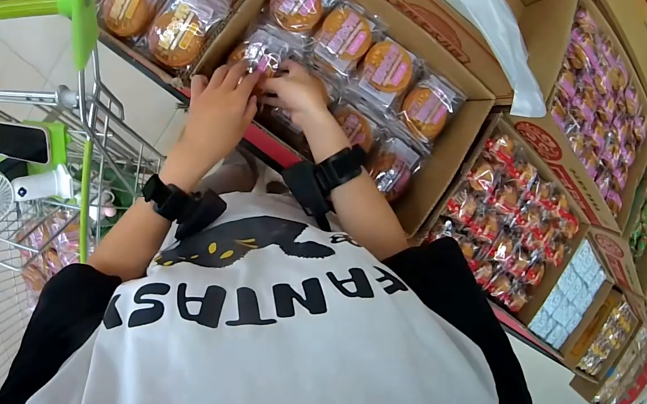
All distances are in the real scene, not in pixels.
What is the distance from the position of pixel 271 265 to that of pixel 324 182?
0.167 m

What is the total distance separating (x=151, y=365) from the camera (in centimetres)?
16.9

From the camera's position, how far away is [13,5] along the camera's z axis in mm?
230

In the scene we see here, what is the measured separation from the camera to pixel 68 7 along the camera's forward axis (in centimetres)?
22.9

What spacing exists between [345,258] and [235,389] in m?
0.144

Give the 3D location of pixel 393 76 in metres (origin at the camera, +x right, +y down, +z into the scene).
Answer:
(0.115, -0.188, 0.505)

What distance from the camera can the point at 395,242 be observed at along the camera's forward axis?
0.401 metres

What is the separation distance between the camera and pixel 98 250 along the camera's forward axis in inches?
12.42

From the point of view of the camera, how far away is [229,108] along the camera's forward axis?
36.4 cm

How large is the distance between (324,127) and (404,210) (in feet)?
0.740

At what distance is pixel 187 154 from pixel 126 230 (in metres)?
0.107

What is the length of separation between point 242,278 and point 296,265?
1.80 inches

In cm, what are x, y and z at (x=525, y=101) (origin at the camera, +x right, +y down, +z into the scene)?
(22.1, -9.1, 31.1)

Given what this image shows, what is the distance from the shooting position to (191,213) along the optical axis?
378 millimetres

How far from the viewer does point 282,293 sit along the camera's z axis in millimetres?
240

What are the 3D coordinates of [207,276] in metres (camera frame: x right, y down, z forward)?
(-0.082, 0.057, 0.242)

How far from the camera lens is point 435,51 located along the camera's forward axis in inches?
19.04
